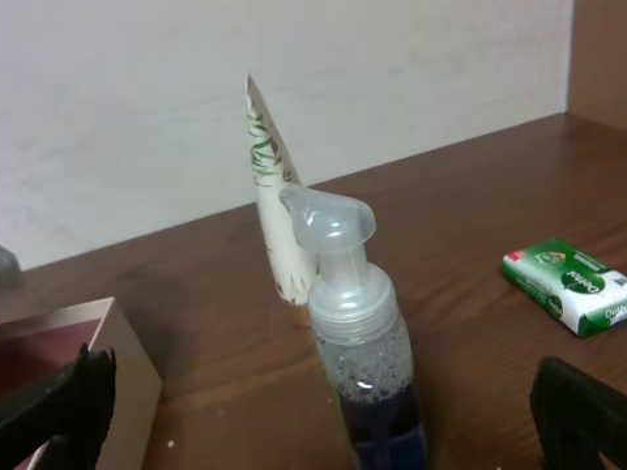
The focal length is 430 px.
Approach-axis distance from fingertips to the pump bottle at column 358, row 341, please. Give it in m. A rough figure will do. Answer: 0.07
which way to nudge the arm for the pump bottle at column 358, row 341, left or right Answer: right
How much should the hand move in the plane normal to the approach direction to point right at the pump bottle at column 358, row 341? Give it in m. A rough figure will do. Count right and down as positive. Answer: (0.02, 0.05)
